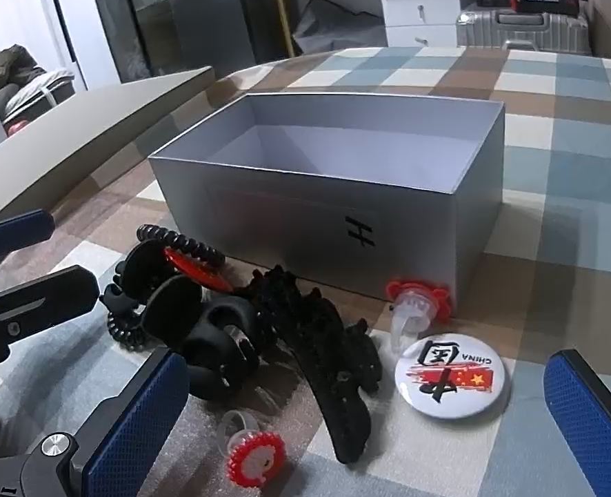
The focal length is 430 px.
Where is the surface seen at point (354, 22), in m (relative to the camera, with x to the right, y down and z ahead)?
(0.217, -1.144, 1.934)

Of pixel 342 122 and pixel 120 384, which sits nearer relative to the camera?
pixel 120 384

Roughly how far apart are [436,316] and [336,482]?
8.2 centimetres

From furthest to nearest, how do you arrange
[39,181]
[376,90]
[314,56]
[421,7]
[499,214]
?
[421,7], [314,56], [376,90], [39,181], [499,214]

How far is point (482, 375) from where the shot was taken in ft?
0.485

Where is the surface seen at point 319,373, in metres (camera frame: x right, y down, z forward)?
(0.005, 0.048, 0.159)

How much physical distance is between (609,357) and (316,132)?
22.4cm

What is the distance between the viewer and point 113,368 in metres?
0.204

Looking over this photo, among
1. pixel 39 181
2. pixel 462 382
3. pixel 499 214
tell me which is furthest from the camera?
pixel 39 181

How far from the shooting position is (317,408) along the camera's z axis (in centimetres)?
16.3

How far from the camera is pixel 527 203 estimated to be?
0.230 m

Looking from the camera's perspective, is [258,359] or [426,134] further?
[426,134]

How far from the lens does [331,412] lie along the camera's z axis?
148 millimetres

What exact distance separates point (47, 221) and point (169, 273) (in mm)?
89

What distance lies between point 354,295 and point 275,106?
0.152 meters

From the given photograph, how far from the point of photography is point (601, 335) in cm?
14.8

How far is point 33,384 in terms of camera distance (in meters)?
0.205

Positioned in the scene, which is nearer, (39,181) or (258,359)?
(258,359)

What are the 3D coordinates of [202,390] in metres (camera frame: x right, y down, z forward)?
(-0.042, 0.056, 0.160)

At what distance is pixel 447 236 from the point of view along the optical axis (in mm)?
158

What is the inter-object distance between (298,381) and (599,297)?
0.471 feet

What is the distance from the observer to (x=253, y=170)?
0.193 metres

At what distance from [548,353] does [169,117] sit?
454 mm
